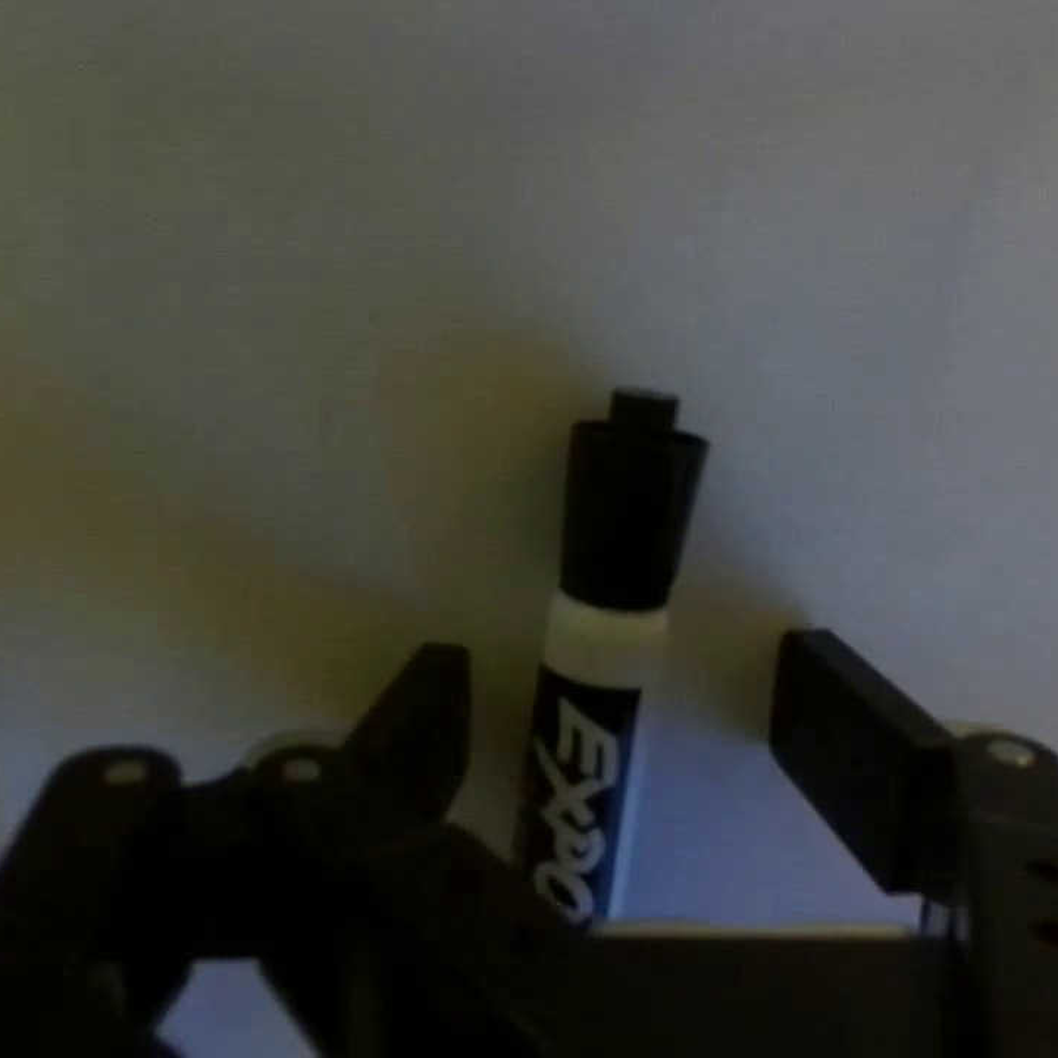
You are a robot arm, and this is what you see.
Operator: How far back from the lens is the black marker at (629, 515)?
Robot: roughly 13.9 cm
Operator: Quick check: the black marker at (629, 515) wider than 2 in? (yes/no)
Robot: no
